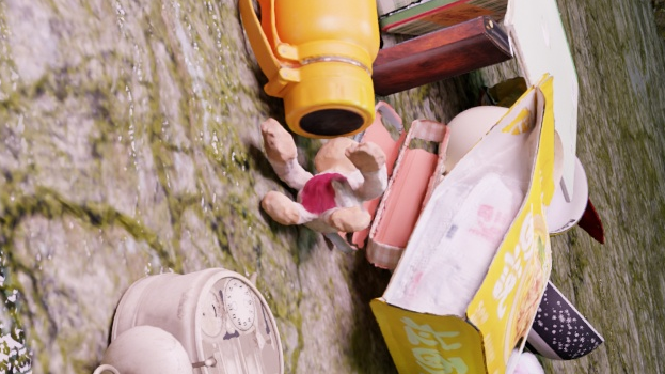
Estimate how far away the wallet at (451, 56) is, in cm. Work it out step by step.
Edge pixels: (371, 75), (508, 34)
Real size ~ 11.5 cm
Size in pixels = sqrt((508 - 371)**2 + (75 - 34)**2) = 143 px
Focal length ~ 980 px
Distance = focal length * real size / size in pixels = 980 * 11.5 / 143 = 78.8 cm
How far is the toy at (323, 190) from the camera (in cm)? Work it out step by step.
Edge pixels: (267, 158), (386, 159)
Real size ~ 7.9 cm
Size in pixels = sqrt((386 - 267)**2 + (159 - 158)**2) = 119 px
Distance = focal length * real size / size in pixels = 980 * 7.9 / 119 = 65.1 cm
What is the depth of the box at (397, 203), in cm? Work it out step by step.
Edge pixels: (440, 122), (370, 263)
Real size ~ 12.2 cm
Size in pixels = sqrt((440 - 370)**2 + (263 - 122)**2) = 157 px
Distance = focal length * real size / size in pixels = 980 * 12.2 / 157 = 76.2 cm
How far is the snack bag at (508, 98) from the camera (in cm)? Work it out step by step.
Edge pixels: (508, 78), (600, 244)
Real size ~ 22.5 cm
Size in pixels = sqrt((600 - 508)**2 + (244 - 78)**2) = 190 px
Distance = focal length * real size / size in pixels = 980 * 22.5 / 190 = 116.1 cm
